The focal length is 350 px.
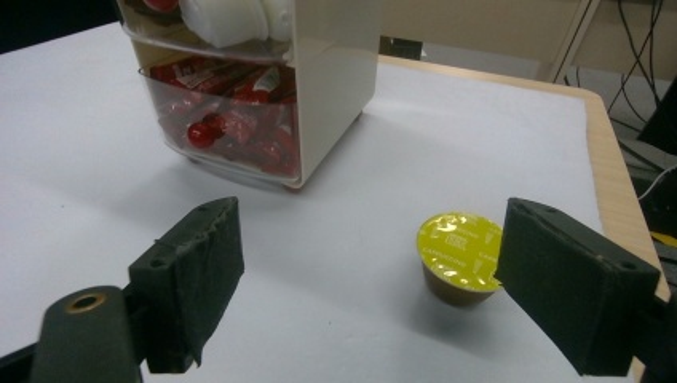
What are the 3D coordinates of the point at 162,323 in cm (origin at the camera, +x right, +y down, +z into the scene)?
(-3.3, 2.5, 6.5)

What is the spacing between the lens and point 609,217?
0.28 m

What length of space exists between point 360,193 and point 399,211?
3.3 centimetres

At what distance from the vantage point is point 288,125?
211mm

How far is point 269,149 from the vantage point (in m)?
0.23

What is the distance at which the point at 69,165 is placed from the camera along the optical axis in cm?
28.6

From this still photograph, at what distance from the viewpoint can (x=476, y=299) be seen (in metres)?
0.17

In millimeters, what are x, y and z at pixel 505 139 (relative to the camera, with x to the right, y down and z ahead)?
(159, -49, 329)

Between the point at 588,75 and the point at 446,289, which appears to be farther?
the point at 588,75

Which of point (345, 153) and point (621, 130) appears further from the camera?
point (621, 130)

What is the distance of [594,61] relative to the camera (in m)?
1.38

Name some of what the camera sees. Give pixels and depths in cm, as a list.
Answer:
- cream cabinet (320, 78): 21.7 cm
- yellow foil lid (459, 257): 17.4 cm

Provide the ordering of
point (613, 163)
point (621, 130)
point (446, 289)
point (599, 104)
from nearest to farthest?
1. point (446, 289)
2. point (613, 163)
3. point (599, 104)
4. point (621, 130)

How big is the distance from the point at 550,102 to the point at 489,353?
32.7 centimetres

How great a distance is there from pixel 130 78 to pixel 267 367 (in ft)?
1.30

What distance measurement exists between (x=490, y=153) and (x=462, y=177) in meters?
0.05

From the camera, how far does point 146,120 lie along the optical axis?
0.34 meters

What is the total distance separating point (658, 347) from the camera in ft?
0.20
